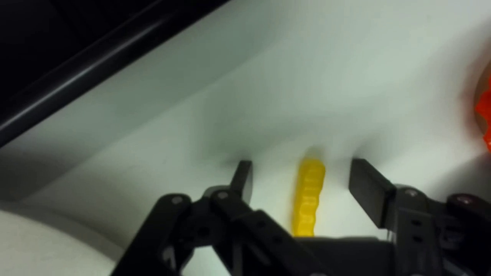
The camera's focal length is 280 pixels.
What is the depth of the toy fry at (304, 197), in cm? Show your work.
True size ≈ 1.4 cm
Endpoints: (294, 195), (319, 200)
Apparent size = sqrt((319 - 294)^2 + (200 - 195)^2) = 25 px
Depth = focal length * true size / apparent size = 280 * 1.4 / 25 = 15.7 cm
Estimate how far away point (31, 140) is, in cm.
15.6
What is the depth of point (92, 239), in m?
0.146
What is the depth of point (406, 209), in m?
0.104
